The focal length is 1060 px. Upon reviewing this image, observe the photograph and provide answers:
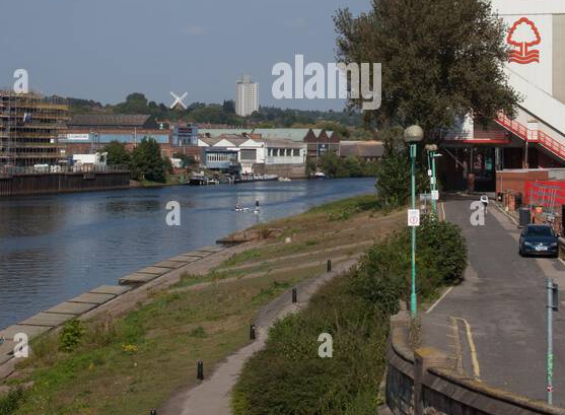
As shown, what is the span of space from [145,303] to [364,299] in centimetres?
1971

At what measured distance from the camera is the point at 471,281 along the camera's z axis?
34.6 m

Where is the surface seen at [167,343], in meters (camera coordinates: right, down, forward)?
(-4.01, 4.75, 37.99)

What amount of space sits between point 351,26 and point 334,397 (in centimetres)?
4907

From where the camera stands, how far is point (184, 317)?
4364cm

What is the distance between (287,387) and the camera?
2577 cm

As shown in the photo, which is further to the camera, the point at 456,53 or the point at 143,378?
the point at 456,53

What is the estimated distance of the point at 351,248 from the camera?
52.6m

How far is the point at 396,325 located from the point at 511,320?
9480 millimetres

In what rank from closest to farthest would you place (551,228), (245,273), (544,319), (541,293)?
(544,319) → (541,293) → (551,228) → (245,273)

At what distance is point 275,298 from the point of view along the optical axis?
138 feet

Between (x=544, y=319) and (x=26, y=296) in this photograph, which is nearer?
(x=544, y=319)

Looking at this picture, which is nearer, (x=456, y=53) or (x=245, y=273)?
(x=245, y=273)

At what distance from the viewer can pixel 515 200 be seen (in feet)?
222

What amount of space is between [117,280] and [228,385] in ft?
107

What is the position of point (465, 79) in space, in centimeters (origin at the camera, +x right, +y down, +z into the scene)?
(1184, -828, 6795)

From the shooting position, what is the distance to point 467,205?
68.7 m

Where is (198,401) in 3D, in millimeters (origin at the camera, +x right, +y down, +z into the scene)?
(-2236, 5159, 28981)

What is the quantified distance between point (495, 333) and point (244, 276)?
27.8m

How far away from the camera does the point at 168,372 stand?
33004 mm

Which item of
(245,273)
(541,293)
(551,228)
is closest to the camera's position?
(541,293)

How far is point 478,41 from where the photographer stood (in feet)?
226

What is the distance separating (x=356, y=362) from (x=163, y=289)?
2850 cm
